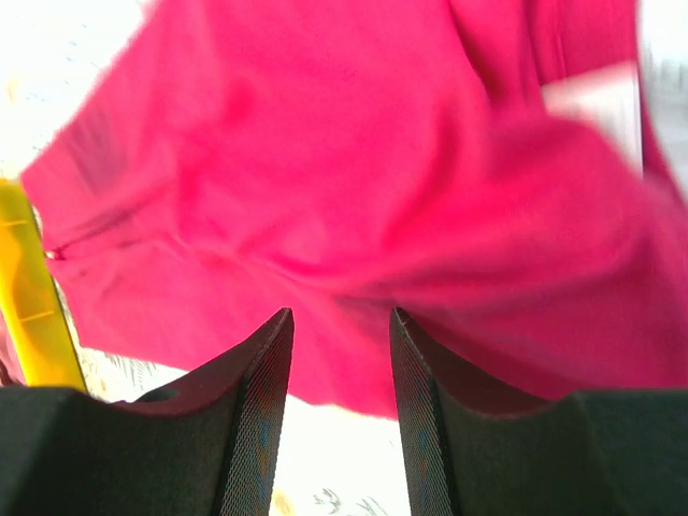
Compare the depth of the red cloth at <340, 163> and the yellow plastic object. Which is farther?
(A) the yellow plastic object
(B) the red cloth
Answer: (A)
